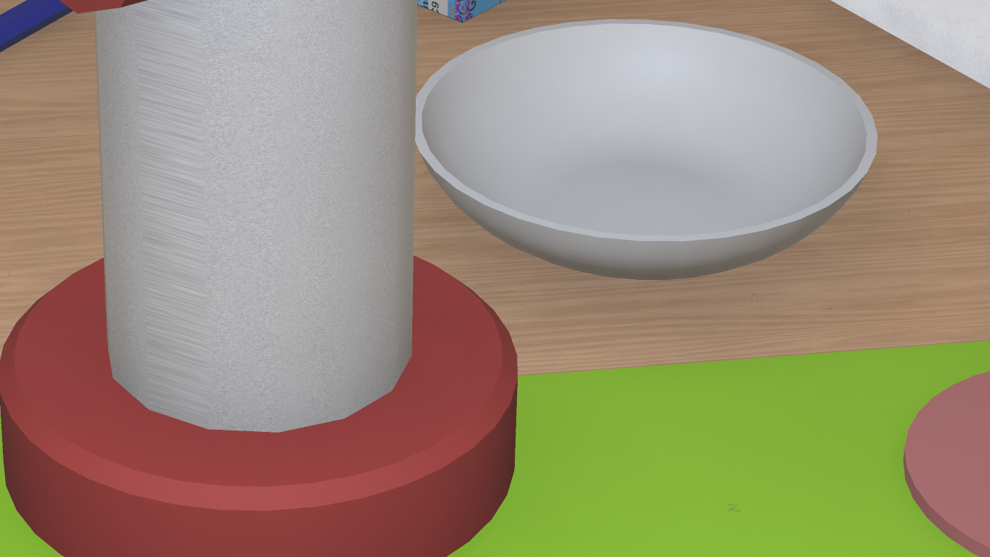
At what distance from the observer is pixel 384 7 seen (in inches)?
30.09

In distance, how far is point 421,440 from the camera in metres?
0.803

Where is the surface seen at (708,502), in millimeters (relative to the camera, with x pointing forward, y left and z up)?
(846, -53, -56)

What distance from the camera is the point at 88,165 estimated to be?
98.5 cm

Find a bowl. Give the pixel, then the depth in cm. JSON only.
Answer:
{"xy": [643, 145], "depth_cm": 99.4}

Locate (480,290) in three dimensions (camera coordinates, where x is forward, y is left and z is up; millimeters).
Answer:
(930, 4, -3)

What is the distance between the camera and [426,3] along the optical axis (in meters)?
1.076

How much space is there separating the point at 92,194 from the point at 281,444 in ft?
0.634

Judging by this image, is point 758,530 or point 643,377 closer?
point 758,530

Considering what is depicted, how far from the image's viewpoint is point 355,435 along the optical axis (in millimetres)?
804

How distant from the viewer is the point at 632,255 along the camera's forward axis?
899 mm

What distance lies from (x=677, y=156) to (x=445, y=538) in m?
0.214

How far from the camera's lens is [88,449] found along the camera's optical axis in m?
0.796

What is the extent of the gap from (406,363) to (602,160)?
0.570ft

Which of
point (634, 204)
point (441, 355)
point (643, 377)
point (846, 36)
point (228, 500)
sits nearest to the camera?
point (228, 500)

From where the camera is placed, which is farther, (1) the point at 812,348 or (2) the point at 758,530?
(1) the point at 812,348

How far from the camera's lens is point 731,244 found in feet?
2.951

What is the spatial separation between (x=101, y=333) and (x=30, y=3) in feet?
0.785
